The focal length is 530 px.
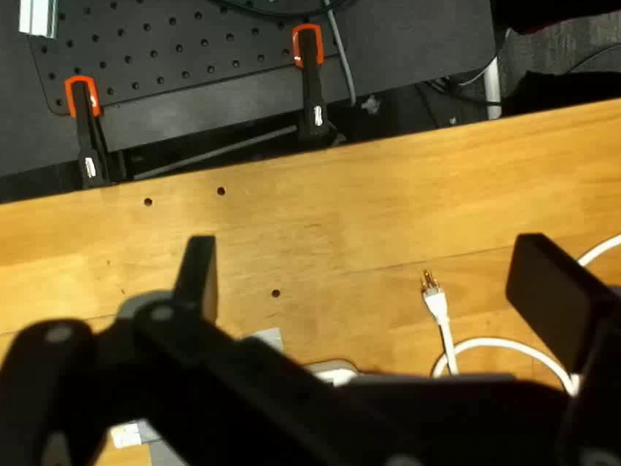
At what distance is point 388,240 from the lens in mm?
604

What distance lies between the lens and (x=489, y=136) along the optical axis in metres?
0.586

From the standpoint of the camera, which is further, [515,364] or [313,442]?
[515,364]

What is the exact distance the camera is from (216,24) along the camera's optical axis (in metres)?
0.532

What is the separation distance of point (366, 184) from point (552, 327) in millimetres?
453

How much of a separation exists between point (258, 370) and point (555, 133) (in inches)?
23.06

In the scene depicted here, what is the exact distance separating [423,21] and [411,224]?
0.696ft

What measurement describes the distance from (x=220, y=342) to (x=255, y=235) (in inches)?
19.74

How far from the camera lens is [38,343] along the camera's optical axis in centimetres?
9.7

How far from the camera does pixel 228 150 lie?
0.720 m

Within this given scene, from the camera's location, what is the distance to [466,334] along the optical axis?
633mm

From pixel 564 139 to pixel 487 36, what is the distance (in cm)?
14.0

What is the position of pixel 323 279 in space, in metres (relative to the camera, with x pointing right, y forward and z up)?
(0.014, 0.610, -0.053)

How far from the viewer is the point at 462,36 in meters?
0.560

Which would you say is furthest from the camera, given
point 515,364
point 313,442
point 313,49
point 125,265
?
point 515,364

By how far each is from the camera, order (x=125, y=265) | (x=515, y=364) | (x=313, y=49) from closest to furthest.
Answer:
(x=313, y=49), (x=125, y=265), (x=515, y=364)

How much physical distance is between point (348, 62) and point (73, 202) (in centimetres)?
33.4

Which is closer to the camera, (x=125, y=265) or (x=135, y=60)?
(x=135, y=60)

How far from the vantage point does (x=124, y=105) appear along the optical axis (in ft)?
1.791

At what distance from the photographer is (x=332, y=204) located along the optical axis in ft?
1.942

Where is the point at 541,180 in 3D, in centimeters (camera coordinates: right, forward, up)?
(25.2, 59.9, 5.8)

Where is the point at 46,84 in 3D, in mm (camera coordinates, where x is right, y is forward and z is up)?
(-269, 531, 152)
